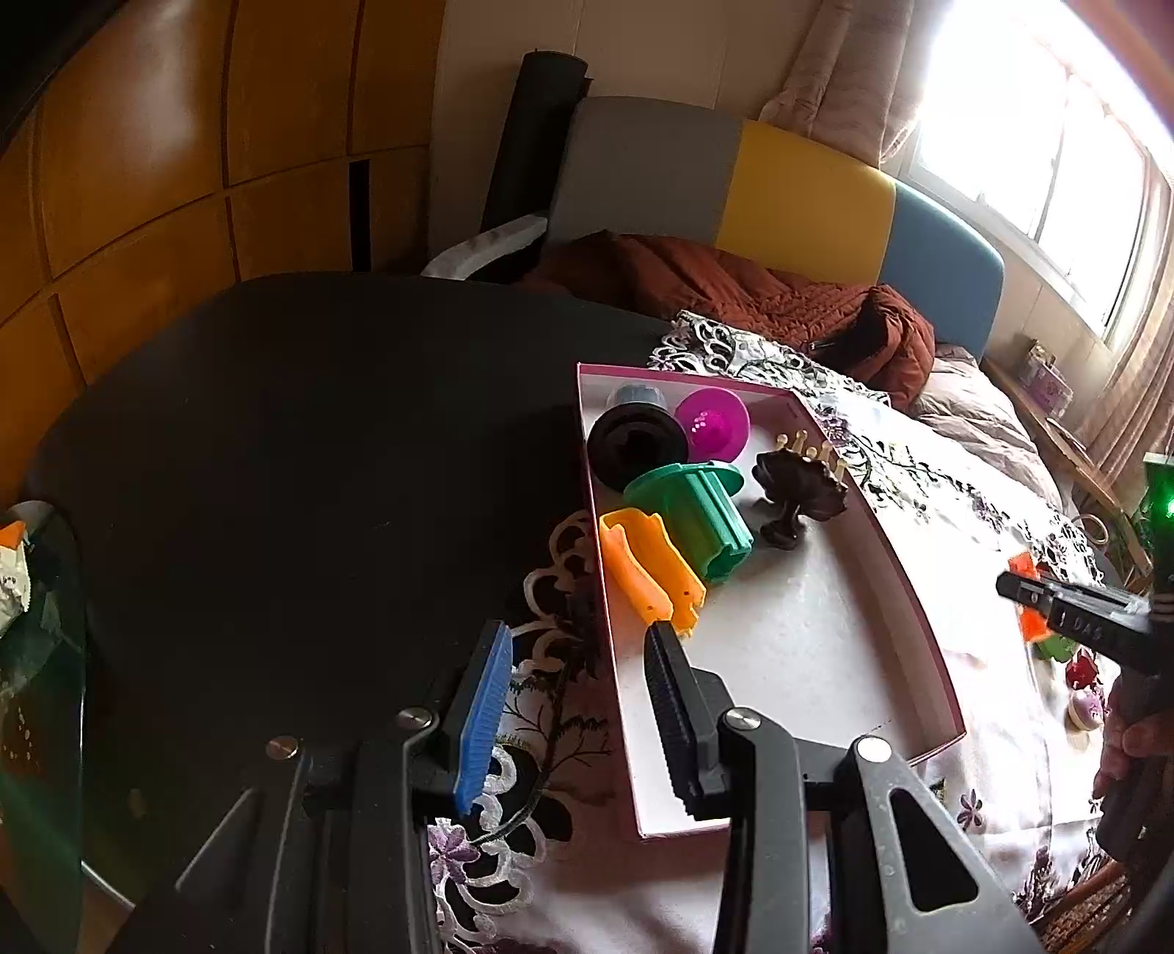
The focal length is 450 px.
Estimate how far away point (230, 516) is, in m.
0.227
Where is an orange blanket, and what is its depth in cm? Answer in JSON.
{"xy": [733, 286], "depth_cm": 70.1}
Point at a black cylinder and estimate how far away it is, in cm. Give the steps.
Position in the image: (635, 442)
Opposite edges: (588, 462), (676, 421)
Size in pixels = √((676 - 588)² + (462 - 421)²) = 97 px
True size ≈ 5.6 cm
Depth = focal length × true size / size in pixels = 450 × 5.6 / 97 = 26.0 cm
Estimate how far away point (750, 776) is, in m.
0.062
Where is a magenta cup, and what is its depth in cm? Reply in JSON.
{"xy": [712, 420], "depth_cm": 29.5}
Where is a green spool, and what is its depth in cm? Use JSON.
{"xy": [697, 514], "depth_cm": 22.9}
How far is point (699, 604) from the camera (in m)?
0.203
